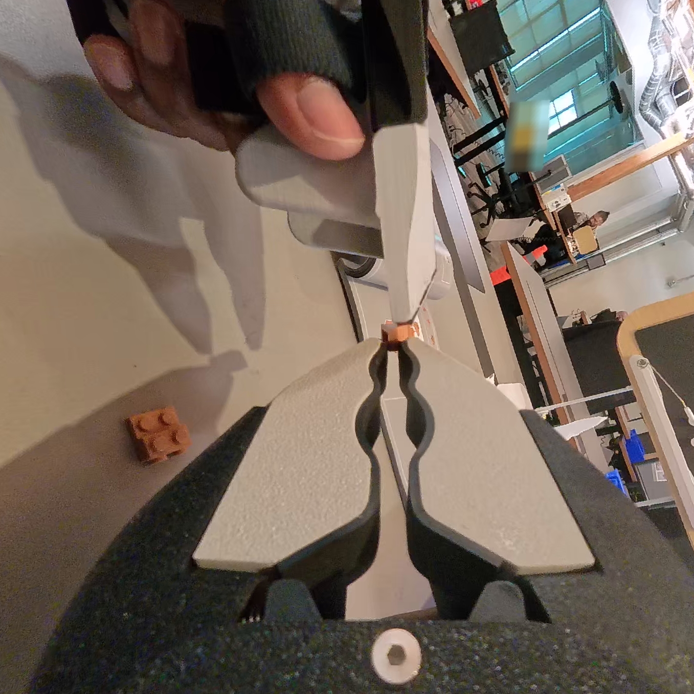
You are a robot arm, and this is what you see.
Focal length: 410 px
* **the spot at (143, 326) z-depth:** 17 cm
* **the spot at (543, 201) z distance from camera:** 390 cm
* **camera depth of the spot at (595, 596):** 5 cm
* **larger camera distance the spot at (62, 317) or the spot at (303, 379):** the spot at (62, 317)
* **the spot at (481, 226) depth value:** 487 cm
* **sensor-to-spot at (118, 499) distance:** 14 cm
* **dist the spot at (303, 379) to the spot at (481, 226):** 524 cm
